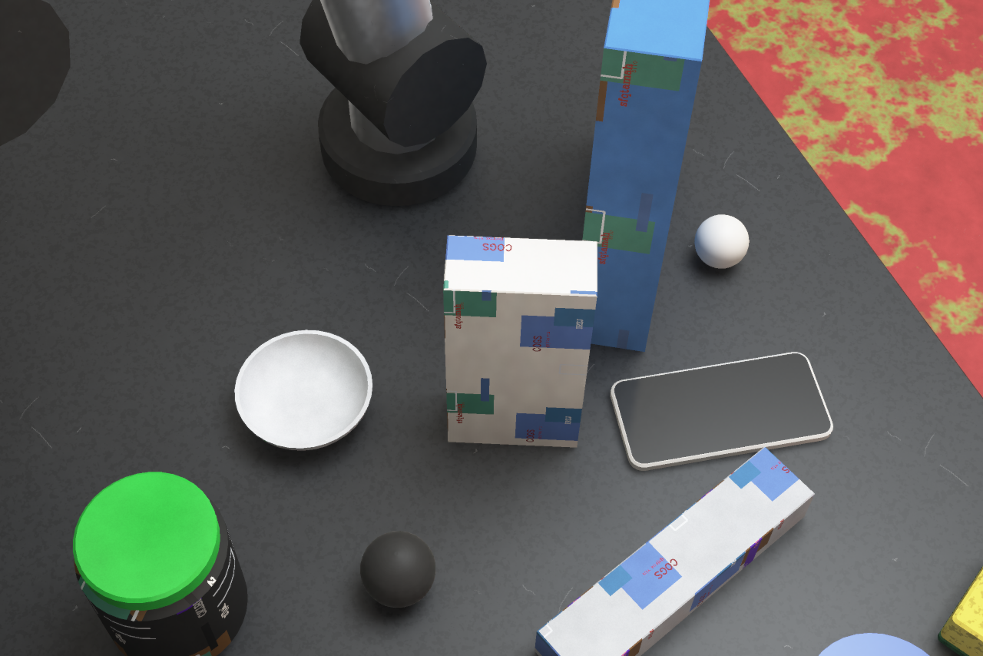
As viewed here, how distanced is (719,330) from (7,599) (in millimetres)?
520

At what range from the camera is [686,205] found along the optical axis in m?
1.06

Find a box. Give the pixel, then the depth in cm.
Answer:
[639, 156], 81.6 cm

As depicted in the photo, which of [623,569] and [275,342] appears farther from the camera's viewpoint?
[275,342]

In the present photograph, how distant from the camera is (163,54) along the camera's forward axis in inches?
45.08

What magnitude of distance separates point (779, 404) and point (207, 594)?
41.1 cm

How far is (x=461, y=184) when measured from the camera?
1.07 m

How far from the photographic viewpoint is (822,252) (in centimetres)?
104.1

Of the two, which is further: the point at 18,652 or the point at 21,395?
the point at 21,395

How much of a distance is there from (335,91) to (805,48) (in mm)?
1448

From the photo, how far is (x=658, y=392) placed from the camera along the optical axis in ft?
3.16

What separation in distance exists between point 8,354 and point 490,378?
1.185 feet

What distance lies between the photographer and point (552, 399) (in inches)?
35.18

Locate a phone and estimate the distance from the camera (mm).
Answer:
(719, 411), 955 mm

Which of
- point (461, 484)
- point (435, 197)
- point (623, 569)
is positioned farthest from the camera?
point (435, 197)

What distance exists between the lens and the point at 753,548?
876 mm

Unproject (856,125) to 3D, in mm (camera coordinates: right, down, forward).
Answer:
(595, -329, 2244)

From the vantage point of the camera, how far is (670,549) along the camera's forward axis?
868mm

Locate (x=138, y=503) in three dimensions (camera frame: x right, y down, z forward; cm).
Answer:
(-20.4, 10.2, 79.8)
